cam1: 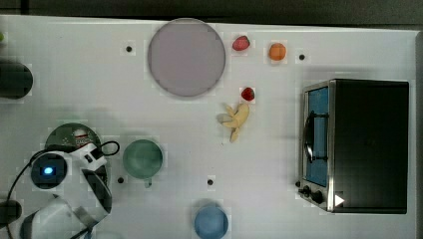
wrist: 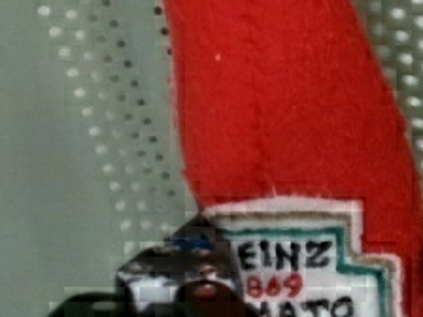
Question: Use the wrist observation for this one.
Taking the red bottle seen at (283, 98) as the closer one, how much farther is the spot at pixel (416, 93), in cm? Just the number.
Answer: 2.7

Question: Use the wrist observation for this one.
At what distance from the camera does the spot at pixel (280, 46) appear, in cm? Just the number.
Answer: 16.7

